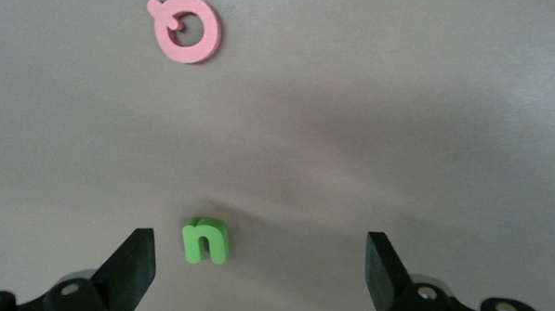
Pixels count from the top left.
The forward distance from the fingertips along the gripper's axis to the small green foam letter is 3.3 centimetres.
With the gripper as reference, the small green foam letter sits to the left.
